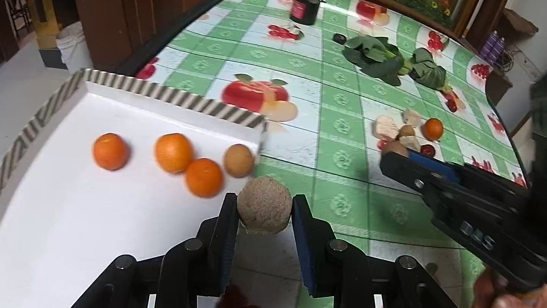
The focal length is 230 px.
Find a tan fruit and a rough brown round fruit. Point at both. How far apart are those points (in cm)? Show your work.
Tan fruit: pixel (238, 159), depth ≈ 18.8 cm
Rough brown round fruit: pixel (264, 209), depth ≈ 10.8 cm
Difference in the image plane ≈ 2.9 cm
Depth difference = 18.8 − 10.8 = 8.0 cm
Total distance = √(difference in the image plane² + depth difference²) = √(2.9² + 8.0²) = 8.5 cm
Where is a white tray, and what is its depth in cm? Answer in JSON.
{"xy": [77, 201], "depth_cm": 14.9}
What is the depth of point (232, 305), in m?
0.139
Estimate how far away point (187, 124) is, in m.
0.223
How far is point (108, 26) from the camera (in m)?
1.073
